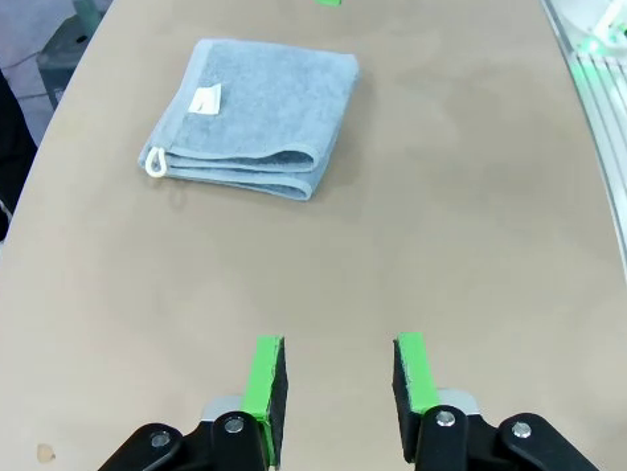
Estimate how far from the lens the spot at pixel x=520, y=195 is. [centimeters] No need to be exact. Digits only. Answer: 42
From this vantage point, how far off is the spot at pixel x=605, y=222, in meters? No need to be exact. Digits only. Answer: 0.40
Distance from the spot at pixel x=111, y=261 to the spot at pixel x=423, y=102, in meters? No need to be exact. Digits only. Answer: 0.34
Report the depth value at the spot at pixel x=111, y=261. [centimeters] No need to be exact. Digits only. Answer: 40
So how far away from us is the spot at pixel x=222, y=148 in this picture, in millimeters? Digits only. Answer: 441
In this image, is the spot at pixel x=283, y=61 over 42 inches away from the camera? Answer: no
